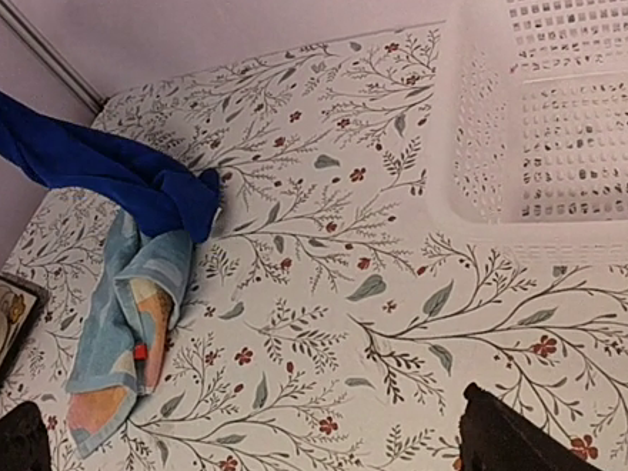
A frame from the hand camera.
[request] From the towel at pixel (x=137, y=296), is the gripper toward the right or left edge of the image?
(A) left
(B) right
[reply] (B)
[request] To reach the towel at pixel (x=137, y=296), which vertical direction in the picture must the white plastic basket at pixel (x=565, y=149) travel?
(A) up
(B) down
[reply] (B)
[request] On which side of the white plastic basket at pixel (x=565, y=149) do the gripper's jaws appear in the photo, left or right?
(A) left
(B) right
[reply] (A)
